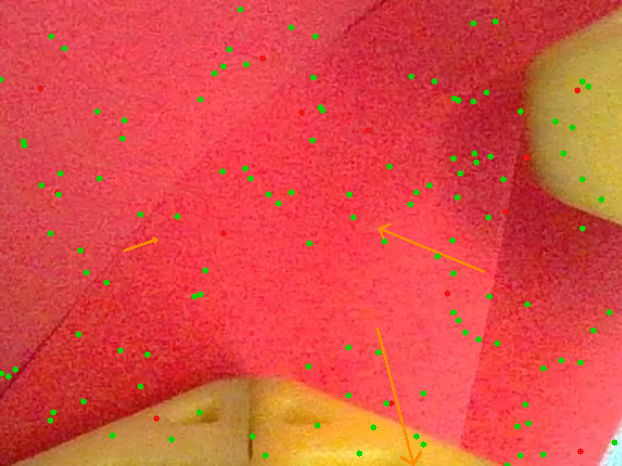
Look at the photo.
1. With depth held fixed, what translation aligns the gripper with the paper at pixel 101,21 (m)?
left: 0.016 m; up: 0.050 m
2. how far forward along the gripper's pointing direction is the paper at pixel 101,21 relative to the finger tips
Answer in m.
0.008 m
